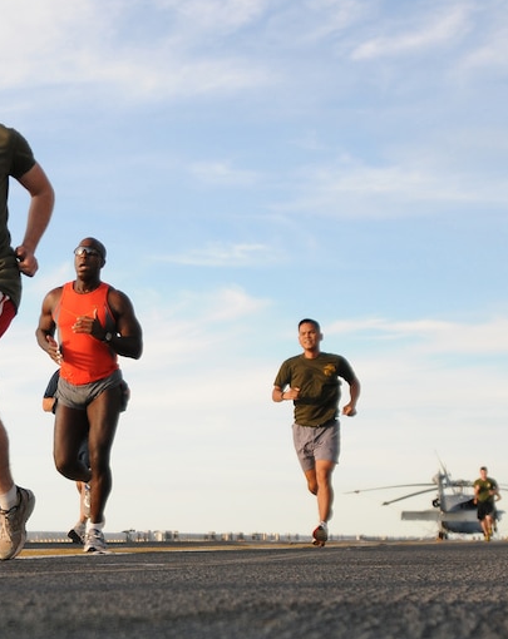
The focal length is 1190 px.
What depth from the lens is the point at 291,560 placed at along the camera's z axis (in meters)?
5.46

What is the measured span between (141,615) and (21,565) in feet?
9.37

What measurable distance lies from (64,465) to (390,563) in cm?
340

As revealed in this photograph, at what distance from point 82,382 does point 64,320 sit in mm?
516

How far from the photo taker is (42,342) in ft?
26.5

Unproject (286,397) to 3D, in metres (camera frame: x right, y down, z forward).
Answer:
(0.31, 0.74, 11.25)

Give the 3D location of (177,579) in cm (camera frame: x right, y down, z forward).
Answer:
(-21, 71, 325)

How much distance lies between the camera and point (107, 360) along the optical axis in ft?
24.3

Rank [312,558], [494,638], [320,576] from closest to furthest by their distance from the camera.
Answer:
[494,638] → [320,576] → [312,558]

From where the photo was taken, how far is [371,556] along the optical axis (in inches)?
243

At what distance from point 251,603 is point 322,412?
9.24m

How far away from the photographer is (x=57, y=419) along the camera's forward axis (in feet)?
25.0

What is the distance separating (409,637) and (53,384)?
9.00m

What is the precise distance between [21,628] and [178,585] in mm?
1197

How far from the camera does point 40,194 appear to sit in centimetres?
547

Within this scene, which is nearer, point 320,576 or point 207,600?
point 207,600

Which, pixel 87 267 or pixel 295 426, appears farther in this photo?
pixel 295 426

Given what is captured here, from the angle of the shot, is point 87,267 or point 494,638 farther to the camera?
point 87,267

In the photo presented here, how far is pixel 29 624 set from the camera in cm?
175

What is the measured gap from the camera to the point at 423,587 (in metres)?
2.81

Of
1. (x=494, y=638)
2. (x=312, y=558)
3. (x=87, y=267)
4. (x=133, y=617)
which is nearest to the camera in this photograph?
(x=494, y=638)

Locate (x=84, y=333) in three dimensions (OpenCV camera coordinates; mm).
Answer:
(-1079, 92, 7554)

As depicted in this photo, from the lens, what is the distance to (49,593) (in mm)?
2500
